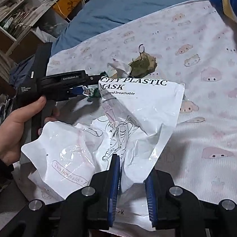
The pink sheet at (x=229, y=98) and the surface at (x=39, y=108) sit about 29 cm from each other.
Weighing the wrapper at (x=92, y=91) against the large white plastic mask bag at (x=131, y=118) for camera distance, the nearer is the large white plastic mask bag.
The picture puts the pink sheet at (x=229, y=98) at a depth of 19 cm.
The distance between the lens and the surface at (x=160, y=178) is 9 cm.
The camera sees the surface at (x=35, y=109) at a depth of 27 cm.
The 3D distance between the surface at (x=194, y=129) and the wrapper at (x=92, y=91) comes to 22 cm.
